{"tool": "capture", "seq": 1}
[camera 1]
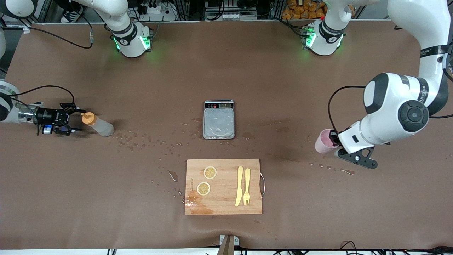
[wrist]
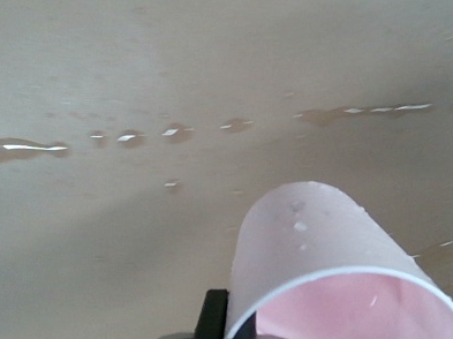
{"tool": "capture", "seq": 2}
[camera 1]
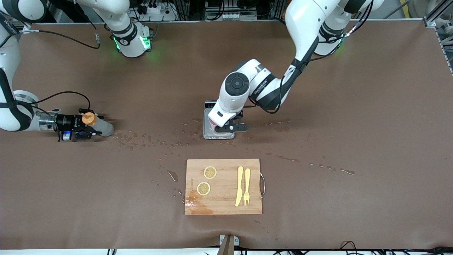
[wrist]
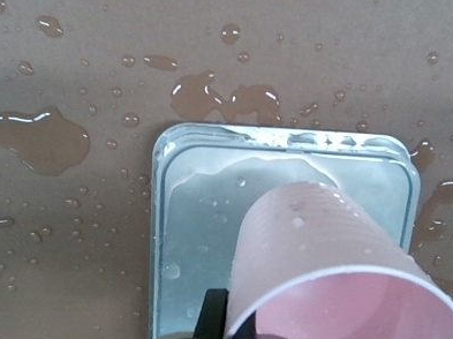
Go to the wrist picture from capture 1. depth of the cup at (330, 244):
0.13m
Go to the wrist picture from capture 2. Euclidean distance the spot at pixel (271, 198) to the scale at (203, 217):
0.05m
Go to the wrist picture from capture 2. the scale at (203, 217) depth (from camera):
0.24m
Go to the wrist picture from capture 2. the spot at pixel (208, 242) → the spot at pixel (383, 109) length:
0.13m
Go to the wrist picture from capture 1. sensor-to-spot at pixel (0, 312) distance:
0.39m
